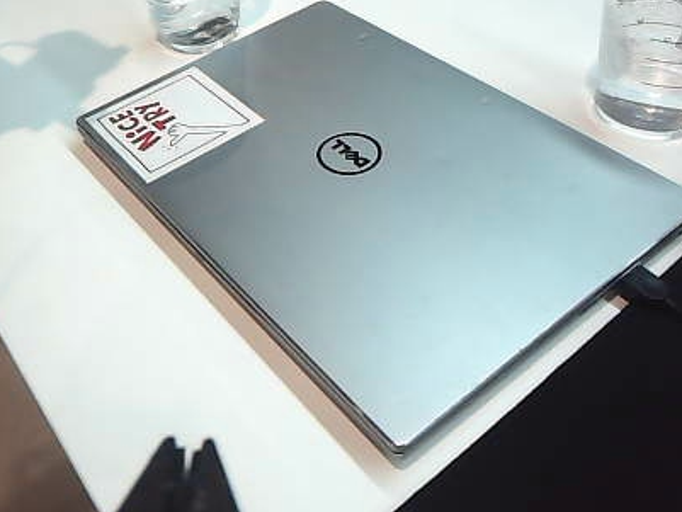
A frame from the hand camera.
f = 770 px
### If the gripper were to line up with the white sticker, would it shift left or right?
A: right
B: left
B: left

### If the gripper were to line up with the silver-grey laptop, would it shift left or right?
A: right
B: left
A: right

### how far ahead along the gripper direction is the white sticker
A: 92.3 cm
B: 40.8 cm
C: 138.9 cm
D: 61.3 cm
B: 40.8 cm

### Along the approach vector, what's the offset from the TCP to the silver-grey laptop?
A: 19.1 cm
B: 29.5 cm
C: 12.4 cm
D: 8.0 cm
B: 29.5 cm

